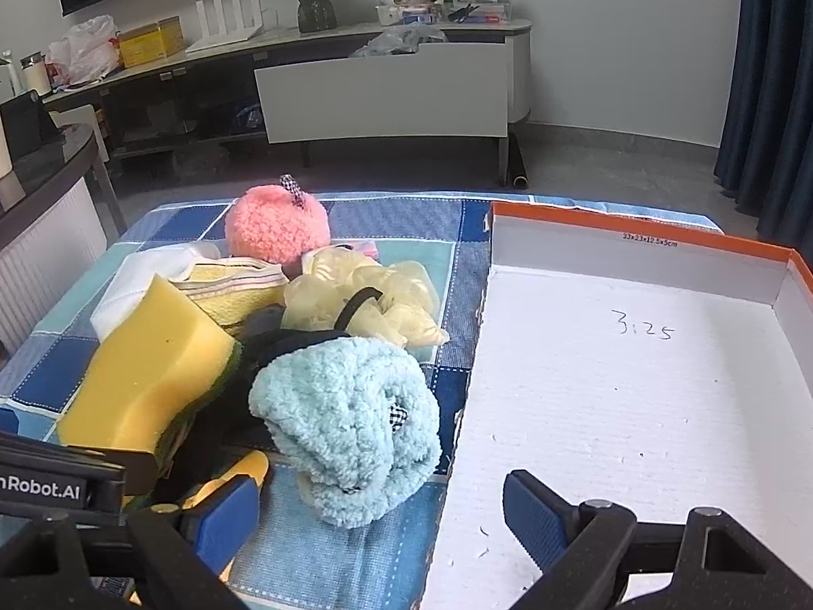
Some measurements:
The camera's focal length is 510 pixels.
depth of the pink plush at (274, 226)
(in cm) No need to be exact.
31 centimetres
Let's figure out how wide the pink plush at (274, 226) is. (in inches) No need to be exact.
3 inches
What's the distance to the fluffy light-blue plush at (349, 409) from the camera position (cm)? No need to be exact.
17 centimetres
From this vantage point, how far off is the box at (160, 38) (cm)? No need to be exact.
123 centimetres
